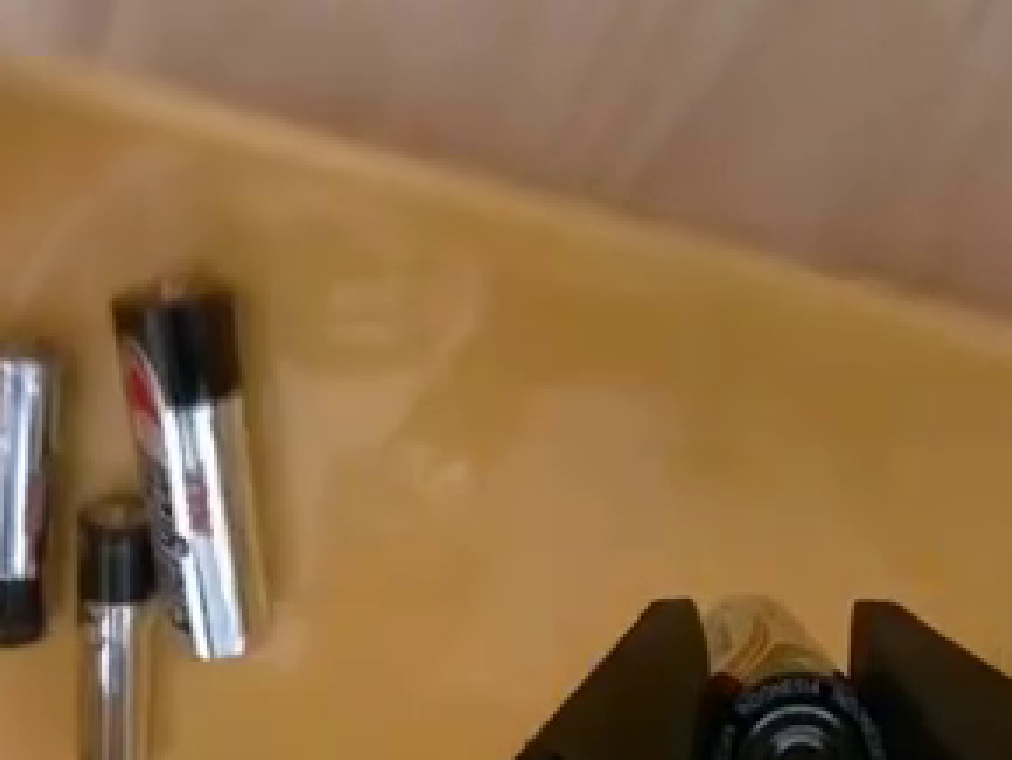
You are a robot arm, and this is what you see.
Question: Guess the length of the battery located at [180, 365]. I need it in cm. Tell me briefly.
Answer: around 5.6 cm

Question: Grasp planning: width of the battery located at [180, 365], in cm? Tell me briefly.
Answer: Best guess: 1.4 cm.

